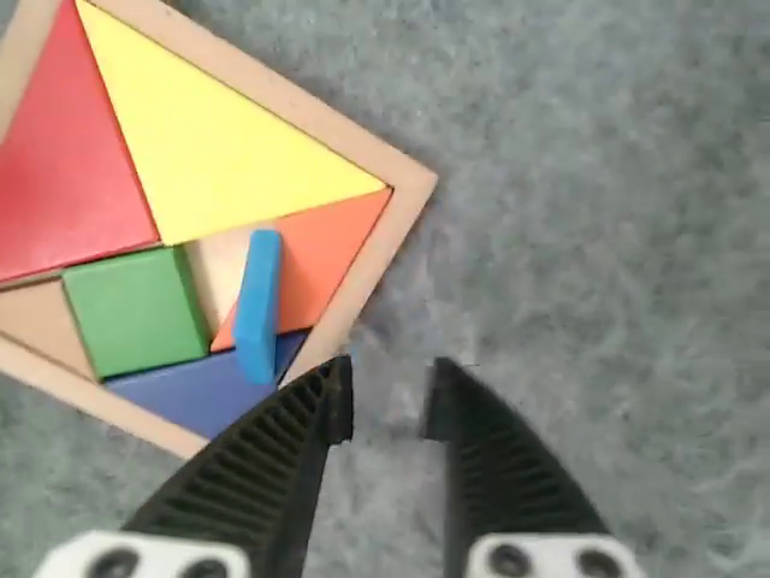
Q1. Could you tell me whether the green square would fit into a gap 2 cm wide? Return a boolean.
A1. False

